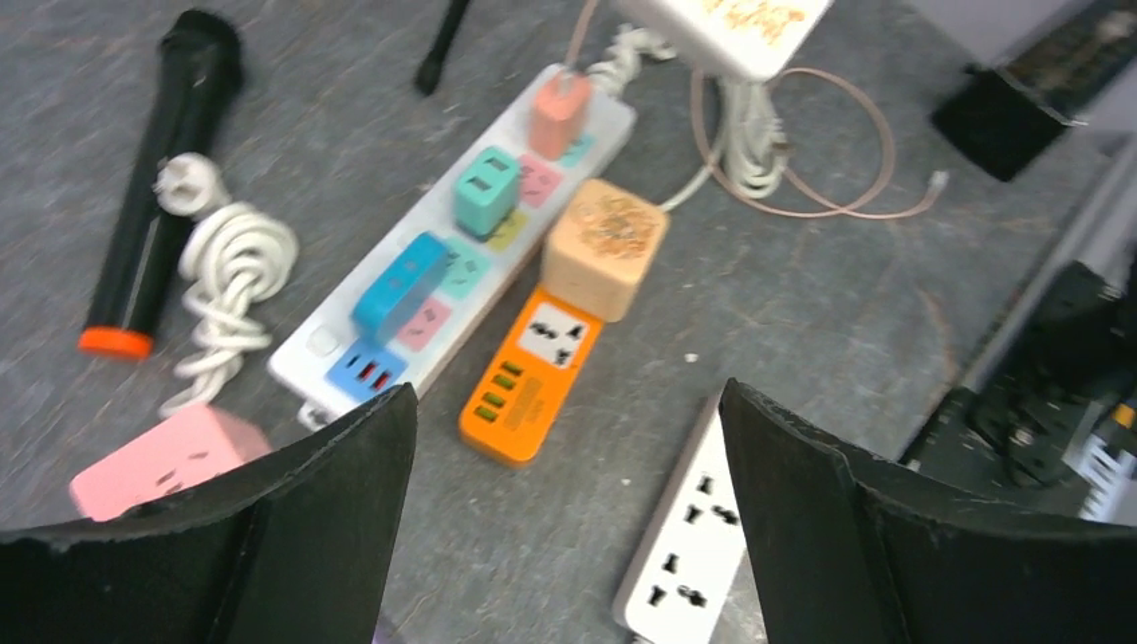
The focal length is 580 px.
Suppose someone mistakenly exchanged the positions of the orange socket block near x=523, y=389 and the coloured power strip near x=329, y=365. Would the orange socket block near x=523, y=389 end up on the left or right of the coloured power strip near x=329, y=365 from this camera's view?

left

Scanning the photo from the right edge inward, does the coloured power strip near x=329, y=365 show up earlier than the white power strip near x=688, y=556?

no

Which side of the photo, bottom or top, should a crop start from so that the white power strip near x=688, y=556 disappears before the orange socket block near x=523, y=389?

bottom

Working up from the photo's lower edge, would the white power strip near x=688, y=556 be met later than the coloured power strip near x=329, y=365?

no

